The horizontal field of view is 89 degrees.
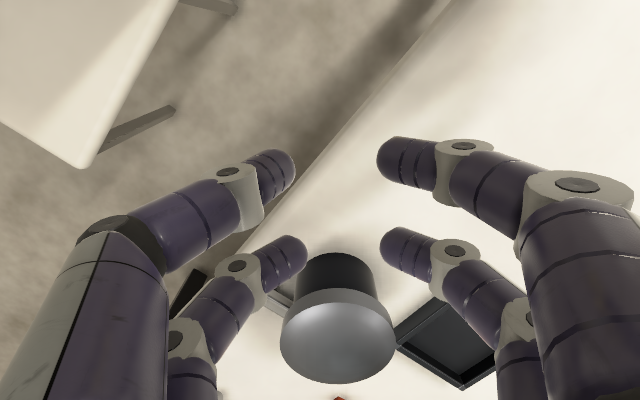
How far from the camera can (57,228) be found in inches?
51.51

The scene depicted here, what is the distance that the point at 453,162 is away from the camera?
0.480ft

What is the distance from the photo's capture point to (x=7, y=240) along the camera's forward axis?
1337 millimetres

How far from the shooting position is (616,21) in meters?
0.315

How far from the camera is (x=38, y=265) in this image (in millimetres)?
1391

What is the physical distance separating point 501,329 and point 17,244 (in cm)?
178.8

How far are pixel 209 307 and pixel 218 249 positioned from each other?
124.8 cm

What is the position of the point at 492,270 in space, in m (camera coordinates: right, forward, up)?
(0.085, 0.162, -0.035)

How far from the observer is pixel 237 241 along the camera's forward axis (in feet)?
4.345

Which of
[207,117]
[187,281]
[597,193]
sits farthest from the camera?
[187,281]

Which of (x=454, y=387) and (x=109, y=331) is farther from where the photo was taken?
(x=454, y=387)

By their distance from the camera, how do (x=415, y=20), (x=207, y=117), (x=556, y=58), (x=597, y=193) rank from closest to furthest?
(x=597, y=193) → (x=556, y=58) → (x=415, y=20) → (x=207, y=117)

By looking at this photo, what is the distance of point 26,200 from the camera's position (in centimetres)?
125.5

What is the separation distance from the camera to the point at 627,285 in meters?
0.064

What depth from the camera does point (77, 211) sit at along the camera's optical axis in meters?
1.273

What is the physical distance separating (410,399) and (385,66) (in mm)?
893

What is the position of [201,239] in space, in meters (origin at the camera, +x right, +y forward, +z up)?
(-0.047, 0.131, -0.016)

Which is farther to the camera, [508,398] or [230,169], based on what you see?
[230,169]

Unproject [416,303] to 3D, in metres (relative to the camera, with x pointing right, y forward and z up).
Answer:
(0.139, 0.474, -0.149)

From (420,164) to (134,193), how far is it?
130.9 cm

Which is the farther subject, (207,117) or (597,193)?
(207,117)

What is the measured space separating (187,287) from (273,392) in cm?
84.0

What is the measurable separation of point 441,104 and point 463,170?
24.0 cm
